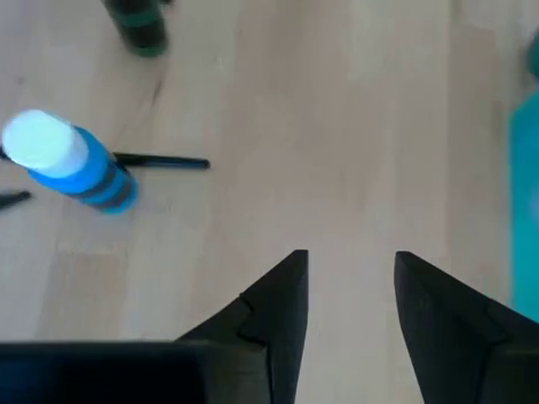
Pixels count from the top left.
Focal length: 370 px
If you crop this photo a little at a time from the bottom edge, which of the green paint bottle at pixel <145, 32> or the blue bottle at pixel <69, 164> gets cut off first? the blue bottle
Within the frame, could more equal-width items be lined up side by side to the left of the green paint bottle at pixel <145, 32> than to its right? no
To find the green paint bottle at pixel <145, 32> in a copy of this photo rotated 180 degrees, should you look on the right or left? right
